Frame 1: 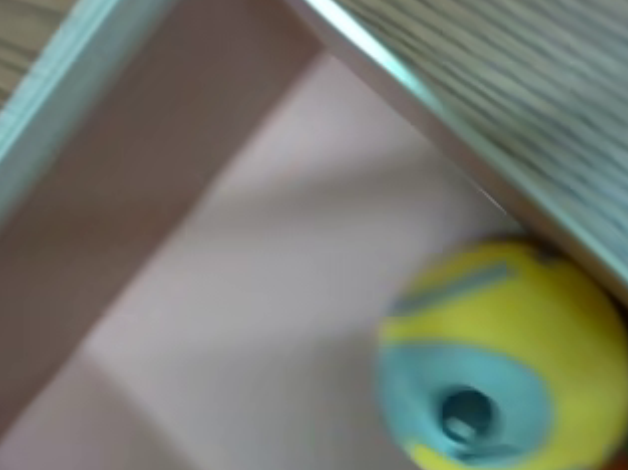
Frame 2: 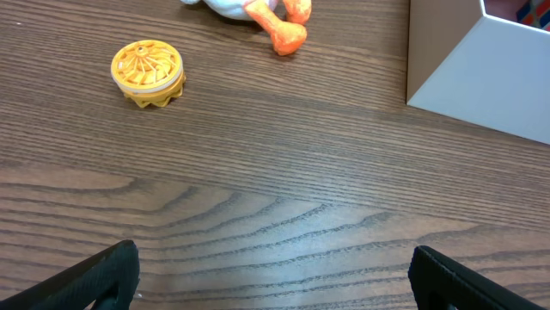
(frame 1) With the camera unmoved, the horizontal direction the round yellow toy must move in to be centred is left.
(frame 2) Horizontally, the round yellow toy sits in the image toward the left.
